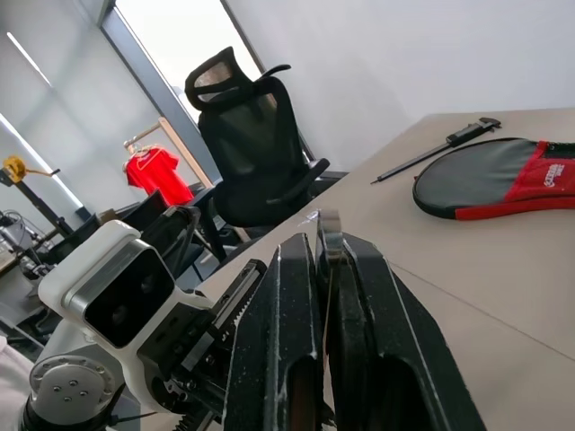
[request] how far between the surface at column 442, row 153 and the surface at column 207, row 80
No need to be exact.
[reply] 77 cm.
[request] Depth check: which is nearer the camera, the surface at column 469, row 182 or the surface at column 193, row 354?
[reply] The surface at column 193, row 354.
[request] What depth does the camera see the surface at column 465, row 130 at? No need to be exact.
[reply] 63 cm.
[request] Does the surface at column 429, row 210 fall at a range of less than 22 cm from the camera? Return a boolean.
[reply] False
[request] What depth would a depth sensor at the camera report for the surface at column 411, row 296? No need to be exact.
[reply] 7 cm.
[request] Which sits further from the lens, the surface at column 207, row 80 or the surface at column 442, row 153?
[reply] The surface at column 207, row 80.
[request] If you measured straight from the surface at column 193, row 354 to the surface at column 411, row 296 with a ruler, what would you get? No need to be exact.
[reply] 15 cm.
